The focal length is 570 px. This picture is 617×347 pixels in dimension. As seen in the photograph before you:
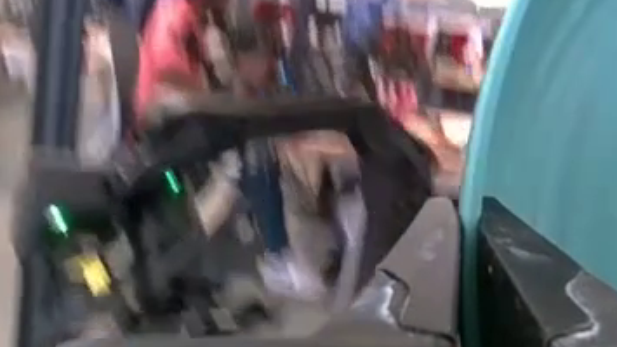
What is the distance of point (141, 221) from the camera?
1.526 feet

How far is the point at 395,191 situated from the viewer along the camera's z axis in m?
0.63

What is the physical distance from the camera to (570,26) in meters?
0.12

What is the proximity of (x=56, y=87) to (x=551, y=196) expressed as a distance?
1.778 feet

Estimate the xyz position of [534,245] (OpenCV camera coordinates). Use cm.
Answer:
(3.2, 1.0, 7.8)

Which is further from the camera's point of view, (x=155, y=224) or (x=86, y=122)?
(x=86, y=122)

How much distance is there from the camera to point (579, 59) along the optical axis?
0.413ft

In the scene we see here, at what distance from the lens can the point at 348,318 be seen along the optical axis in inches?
2.53

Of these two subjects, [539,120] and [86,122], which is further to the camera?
[86,122]

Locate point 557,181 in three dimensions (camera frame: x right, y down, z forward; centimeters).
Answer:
(6.0, 0.2, 13.0)

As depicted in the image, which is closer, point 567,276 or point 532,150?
point 567,276

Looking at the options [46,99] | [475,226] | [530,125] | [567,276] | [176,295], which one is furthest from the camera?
[46,99]

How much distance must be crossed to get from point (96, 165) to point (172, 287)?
10.9 centimetres

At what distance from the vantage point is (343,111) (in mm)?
570

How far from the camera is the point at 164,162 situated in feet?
1.51

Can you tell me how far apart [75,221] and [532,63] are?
391mm

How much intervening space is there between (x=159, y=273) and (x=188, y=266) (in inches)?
0.81

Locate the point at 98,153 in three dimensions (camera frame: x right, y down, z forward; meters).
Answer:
(-0.158, -0.017, 0.466)

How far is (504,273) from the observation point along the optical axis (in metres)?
0.07

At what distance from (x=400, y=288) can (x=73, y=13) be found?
0.57m

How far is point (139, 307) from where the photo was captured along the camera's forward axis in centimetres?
42.4

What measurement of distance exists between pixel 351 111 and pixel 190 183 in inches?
7.15

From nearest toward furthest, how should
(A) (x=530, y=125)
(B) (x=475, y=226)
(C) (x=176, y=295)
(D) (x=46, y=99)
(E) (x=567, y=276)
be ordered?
(E) (x=567, y=276), (B) (x=475, y=226), (A) (x=530, y=125), (C) (x=176, y=295), (D) (x=46, y=99)
